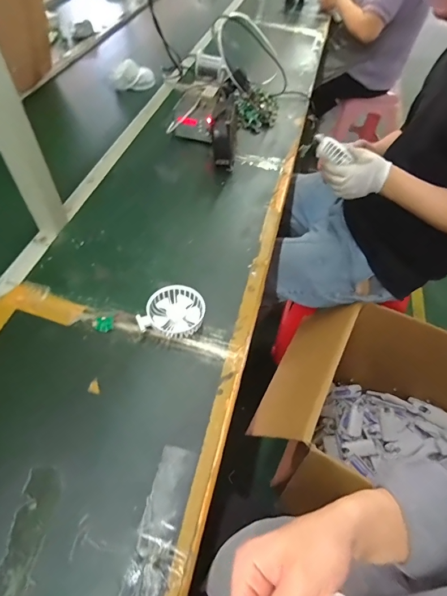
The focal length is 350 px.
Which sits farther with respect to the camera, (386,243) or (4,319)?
(386,243)

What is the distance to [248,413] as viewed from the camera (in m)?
1.186

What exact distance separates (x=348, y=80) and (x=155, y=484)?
1864 mm

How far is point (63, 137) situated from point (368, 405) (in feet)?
4.168

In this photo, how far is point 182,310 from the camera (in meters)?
0.566

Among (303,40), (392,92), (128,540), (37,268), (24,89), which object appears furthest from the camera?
(392,92)

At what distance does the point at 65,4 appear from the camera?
1569 millimetres

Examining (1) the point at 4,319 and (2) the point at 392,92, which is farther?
(2) the point at 392,92

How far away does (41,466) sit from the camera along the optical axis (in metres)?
0.441

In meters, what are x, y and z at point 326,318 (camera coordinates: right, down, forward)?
(0.269, 0.054, 0.919)

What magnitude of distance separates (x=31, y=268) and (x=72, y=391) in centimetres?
25.4

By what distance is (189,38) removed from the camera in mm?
1953

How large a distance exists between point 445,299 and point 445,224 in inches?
39.37

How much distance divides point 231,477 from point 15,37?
4.433 feet

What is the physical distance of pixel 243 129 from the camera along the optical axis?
0.917 metres

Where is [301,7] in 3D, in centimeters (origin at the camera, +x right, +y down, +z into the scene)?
(33.0, -123.4, 149.6)

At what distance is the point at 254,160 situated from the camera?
837 millimetres

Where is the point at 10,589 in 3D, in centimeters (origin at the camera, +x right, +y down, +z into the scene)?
(-22.3, 30.5, 36.9)

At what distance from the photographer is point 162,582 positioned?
384mm

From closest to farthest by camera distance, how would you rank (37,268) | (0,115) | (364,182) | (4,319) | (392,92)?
(0,115) < (4,319) < (37,268) < (364,182) < (392,92)

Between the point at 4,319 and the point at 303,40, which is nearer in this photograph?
the point at 4,319

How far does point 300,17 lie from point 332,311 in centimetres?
133.4

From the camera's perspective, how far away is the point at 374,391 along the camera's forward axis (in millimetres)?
1067
